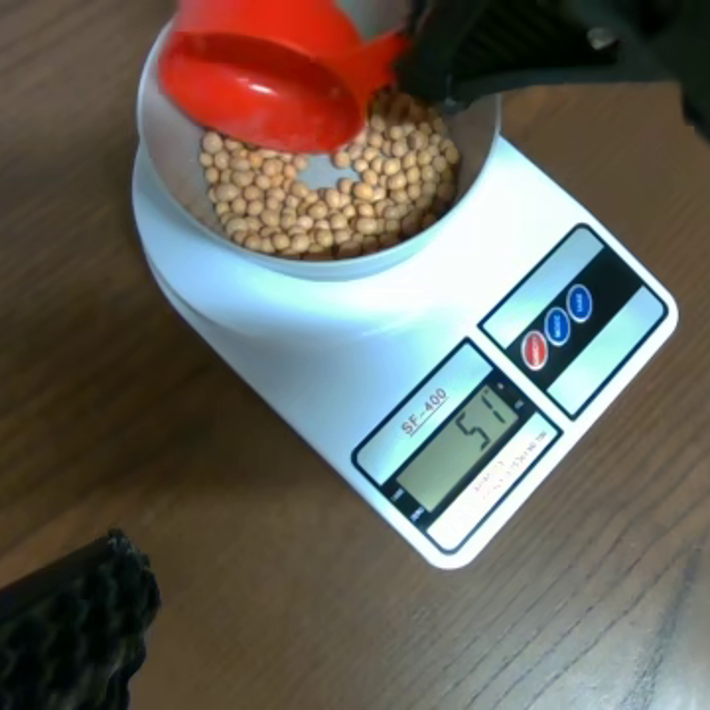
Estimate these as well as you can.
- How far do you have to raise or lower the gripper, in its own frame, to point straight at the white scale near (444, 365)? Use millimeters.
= down 44
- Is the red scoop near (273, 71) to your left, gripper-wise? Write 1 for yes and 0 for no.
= 1
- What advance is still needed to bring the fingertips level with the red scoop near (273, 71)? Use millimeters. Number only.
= 147
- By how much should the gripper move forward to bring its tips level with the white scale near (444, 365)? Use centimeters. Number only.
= 15.8
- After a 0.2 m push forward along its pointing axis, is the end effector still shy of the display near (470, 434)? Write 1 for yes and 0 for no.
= 0
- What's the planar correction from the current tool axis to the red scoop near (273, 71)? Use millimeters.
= left 54, up 64
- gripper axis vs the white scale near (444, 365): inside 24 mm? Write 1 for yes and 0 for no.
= 0
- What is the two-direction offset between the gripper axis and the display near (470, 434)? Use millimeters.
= right 9, down 67
